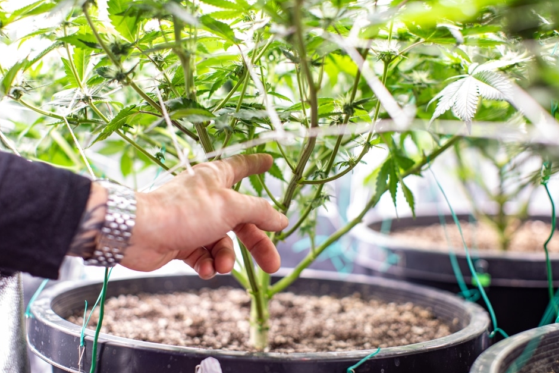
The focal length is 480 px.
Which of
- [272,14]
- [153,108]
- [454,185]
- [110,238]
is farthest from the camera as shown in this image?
[454,185]

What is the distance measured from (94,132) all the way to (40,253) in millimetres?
138

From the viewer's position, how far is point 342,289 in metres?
0.87

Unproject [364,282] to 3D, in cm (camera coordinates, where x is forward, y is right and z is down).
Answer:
(85, 15, 17)

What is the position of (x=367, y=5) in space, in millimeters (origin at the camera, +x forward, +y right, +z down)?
(392, 71, -147)

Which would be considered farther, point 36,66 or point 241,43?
point 36,66

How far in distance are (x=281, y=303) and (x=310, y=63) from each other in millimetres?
527

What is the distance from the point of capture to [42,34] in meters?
0.49

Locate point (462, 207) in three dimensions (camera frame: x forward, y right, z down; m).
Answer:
(1.72, 0.65, 0.08)

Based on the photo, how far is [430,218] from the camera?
1.51 m

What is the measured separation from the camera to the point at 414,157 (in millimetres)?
1094

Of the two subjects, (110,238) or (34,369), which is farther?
(34,369)

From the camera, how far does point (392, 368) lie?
0.48 m

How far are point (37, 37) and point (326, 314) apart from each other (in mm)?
576

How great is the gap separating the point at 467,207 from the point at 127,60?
153cm

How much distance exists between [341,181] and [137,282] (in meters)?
1.40

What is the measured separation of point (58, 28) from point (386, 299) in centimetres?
64

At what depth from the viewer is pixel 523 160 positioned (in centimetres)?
83

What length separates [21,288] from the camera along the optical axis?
0.54m

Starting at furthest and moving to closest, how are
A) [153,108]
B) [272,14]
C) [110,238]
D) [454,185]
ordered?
[454,185], [153,108], [110,238], [272,14]

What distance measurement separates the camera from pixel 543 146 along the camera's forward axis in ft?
1.24

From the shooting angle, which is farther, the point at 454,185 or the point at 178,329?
the point at 454,185

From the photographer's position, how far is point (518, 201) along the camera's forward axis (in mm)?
1561
